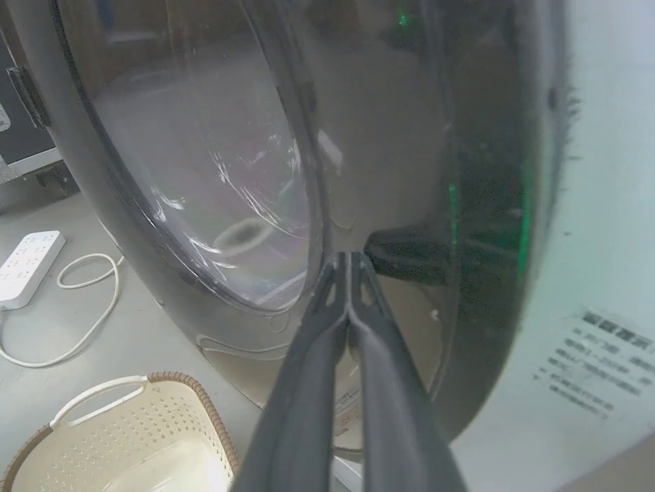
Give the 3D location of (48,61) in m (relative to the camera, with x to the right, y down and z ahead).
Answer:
(-0.255, -0.169, 0.300)

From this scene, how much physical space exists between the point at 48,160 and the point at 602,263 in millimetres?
1248

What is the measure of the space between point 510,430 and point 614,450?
45mm

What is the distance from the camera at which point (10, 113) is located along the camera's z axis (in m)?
0.833

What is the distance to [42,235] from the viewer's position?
0.891 m

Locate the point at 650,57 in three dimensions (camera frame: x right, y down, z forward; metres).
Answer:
(0.072, -0.042, 0.068)

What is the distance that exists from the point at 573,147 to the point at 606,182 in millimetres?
13

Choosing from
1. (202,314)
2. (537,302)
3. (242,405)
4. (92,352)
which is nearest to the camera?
(537,302)

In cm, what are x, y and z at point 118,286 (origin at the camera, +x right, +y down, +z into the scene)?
(-47.9, 9.3, 77.6)

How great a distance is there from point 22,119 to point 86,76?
31.80 inches

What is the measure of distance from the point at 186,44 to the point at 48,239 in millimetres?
898

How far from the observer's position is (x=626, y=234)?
87mm

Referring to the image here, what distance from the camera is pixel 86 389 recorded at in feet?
1.958

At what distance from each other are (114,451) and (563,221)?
2.006 feet

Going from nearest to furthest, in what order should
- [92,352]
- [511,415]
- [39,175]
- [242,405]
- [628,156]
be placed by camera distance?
[628,156] → [511,415] → [242,405] → [92,352] → [39,175]

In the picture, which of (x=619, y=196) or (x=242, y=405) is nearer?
(x=619, y=196)

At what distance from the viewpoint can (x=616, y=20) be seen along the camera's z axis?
6.9cm

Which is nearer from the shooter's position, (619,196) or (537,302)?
(619,196)

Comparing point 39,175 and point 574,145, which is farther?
point 39,175

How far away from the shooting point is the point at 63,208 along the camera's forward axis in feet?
3.401

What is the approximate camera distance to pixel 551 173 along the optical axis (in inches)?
3.44

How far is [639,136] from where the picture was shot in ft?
0.248

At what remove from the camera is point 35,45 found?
0.959 ft
